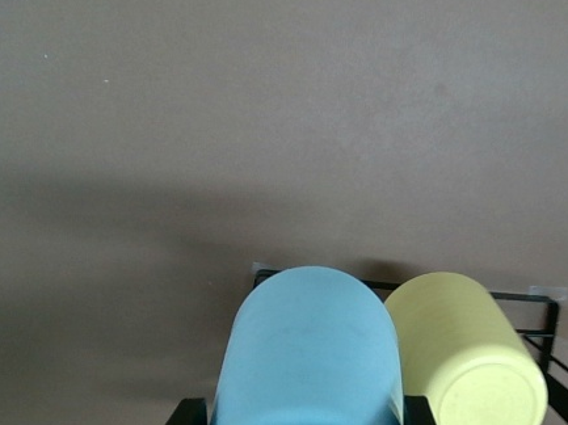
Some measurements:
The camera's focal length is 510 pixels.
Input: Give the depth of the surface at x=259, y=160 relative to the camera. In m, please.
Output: 0.358
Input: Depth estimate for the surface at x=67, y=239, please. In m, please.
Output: 0.366
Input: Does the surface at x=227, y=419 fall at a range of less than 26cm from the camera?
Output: yes
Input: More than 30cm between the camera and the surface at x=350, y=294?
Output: no
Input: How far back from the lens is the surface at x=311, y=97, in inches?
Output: 13.9
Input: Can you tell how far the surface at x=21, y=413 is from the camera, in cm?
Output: 38.3
